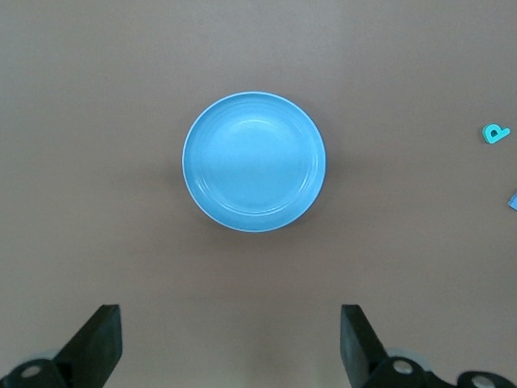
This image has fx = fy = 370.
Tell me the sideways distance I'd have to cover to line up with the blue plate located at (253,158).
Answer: right: 0.7 centimeters
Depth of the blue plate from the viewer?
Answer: about 52.7 centimeters
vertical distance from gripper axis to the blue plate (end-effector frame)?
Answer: up: 4.9 centimeters
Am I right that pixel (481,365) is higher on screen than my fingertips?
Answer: no
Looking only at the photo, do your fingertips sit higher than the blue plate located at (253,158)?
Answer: no
